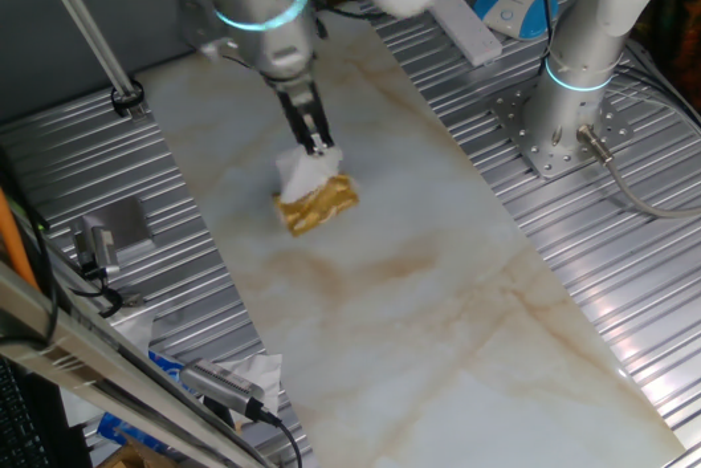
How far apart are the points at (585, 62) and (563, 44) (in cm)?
4.8
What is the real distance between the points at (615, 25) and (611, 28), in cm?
0.7
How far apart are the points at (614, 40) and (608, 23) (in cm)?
5.3
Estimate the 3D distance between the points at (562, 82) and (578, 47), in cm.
8.9
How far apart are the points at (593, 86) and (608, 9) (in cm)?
18.9
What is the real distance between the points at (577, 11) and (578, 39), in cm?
4.6
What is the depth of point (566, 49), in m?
1.02
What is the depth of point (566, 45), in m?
1.02
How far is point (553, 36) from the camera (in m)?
1.05
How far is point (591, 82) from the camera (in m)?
1.07
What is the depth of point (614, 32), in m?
0.97
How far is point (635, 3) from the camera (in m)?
0.92
